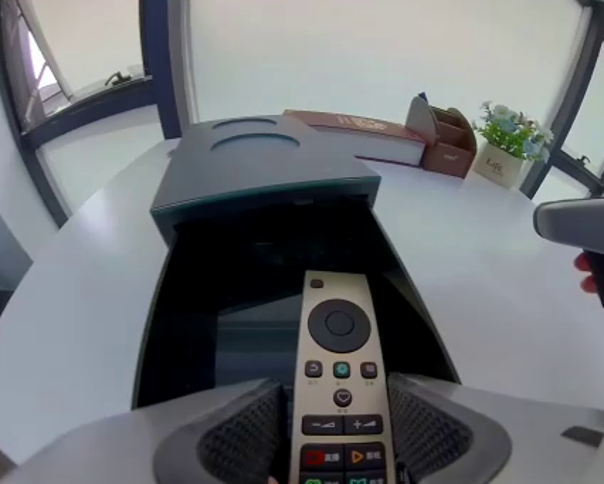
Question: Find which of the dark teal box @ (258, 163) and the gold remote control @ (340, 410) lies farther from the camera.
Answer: That would be the dark teal box.

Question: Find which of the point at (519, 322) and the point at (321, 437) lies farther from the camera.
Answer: That would be the point at (519, 322).

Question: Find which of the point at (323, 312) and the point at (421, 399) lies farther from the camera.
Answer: That would be the point at (323, 312).

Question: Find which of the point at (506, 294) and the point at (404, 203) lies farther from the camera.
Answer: That would be the point at (404, 203).

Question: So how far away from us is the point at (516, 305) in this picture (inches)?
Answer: Around 5.2 inches.

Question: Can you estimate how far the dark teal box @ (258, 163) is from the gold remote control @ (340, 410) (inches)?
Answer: Estimated: 6.1 inches.

